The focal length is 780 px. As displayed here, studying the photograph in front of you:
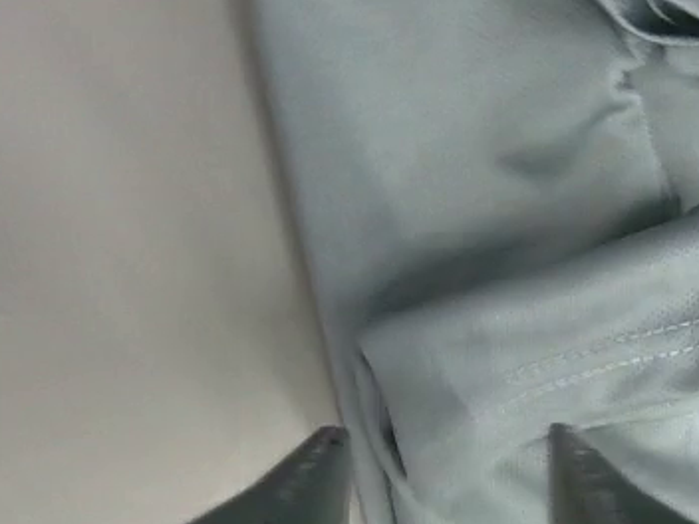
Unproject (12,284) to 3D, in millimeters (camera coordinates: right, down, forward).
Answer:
(-66, 5, 162)

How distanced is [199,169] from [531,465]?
0.368ft

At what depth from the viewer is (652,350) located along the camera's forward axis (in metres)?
0.174

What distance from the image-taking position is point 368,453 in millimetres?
190

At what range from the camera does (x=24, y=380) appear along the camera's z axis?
0.166m

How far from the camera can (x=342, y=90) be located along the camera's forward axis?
17.3 centimetres

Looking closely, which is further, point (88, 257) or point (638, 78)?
point (638, 78)

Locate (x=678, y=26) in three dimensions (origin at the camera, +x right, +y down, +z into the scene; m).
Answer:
(0.081, -0.058, 0.189)

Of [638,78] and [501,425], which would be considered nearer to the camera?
[501,425]

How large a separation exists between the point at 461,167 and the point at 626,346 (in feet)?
0.186

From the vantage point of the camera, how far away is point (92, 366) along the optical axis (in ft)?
0.553

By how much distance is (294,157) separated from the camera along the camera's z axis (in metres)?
0.172

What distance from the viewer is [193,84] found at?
16.5 centimetres

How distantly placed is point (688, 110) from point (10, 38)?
0.510 feet

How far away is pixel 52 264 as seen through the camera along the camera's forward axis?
16.3 centimetres

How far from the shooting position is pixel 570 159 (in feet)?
0.625

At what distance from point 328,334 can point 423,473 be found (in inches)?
1.53

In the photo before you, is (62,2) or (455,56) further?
(455,56)

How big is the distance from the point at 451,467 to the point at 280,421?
4.2 cm

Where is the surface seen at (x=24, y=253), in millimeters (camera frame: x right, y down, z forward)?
(-64, -1, 162)

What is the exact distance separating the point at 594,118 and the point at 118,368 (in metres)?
0.126
